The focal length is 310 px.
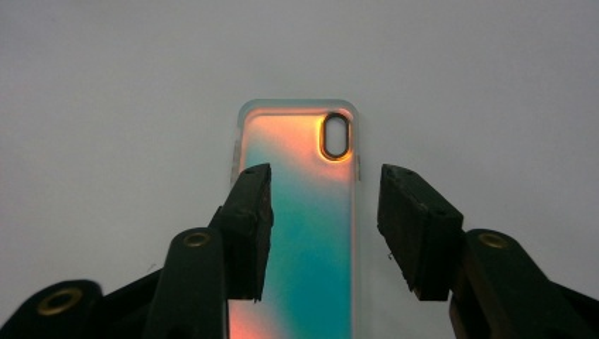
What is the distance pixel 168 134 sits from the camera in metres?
0.196

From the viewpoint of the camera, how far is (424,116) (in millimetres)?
193

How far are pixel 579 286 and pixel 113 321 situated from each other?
8.32 inches

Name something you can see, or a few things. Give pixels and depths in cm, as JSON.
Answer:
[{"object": "phone case", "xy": [300, 226], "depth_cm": 17.5}]

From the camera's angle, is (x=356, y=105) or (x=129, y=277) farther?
(x=356, y=105)

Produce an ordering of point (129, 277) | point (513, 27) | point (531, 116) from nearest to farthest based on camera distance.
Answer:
point (129, 277) → point (531, 116) → point (513, 27)

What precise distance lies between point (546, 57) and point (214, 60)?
0.734ft

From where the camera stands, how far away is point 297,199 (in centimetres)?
18.0

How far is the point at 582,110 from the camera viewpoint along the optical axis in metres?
0.190

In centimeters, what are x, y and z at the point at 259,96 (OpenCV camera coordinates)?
(-2.6, -4.8, 20.2)

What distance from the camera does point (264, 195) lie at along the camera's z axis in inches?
3.54

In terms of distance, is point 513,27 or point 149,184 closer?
point 149,184

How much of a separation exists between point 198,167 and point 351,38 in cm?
13.5

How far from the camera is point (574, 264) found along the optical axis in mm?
163

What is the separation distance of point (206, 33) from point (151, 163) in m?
0.102

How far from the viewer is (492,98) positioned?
0.196 meters

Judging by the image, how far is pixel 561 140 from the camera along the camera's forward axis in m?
0.185

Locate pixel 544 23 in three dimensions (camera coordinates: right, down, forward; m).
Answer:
(0.171, -0.101, 0.212)
